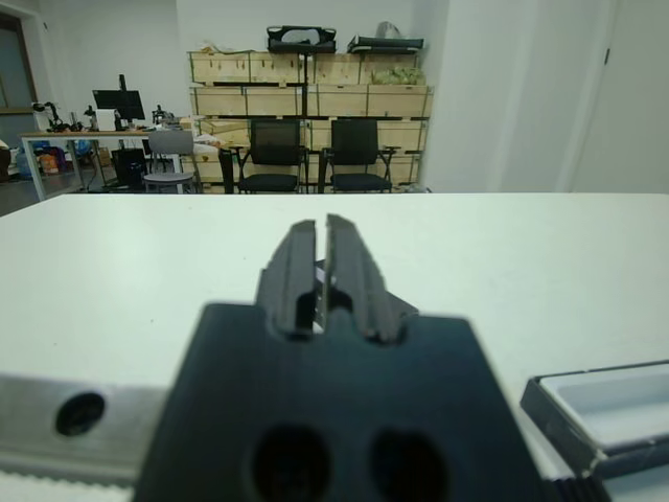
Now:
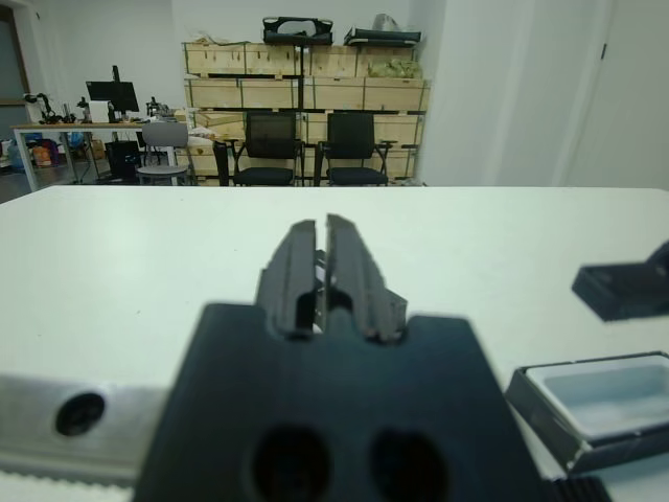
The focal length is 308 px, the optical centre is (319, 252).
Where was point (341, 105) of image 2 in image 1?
[344, 112]
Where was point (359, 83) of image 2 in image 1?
[362, 90]
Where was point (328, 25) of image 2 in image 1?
[332, 33]
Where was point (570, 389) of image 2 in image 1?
[584, 399]
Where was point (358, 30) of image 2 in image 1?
[361, 38]
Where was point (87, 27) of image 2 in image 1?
[94, 37]
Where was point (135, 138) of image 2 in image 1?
[141, 146]
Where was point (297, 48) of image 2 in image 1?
[301, 56]
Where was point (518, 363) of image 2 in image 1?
[531, 372]
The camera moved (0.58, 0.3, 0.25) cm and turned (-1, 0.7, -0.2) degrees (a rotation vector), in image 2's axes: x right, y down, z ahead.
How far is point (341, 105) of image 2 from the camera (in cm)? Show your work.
Match in image 1: (344, 112)
Lens distortion: small
With the camera's turn undone = (344, 112) rotated by (1, -0.7, 0.2) degrees = (341, 106)
Parallax in y = 106 - 105 = 1 px, too small to triangulate
Depth: about 330.6 cm
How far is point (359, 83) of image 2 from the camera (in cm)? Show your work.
Match in image 1: (362, 90)
Lens distortion: small
With the camera's turn undone = (362, 90) rotated by (1, -0.7, 0.2) degrees = (359, 83)
Parallax in x = 359 - 359 = 0 px, too small to triangulate
Depth: about 319.8 cm
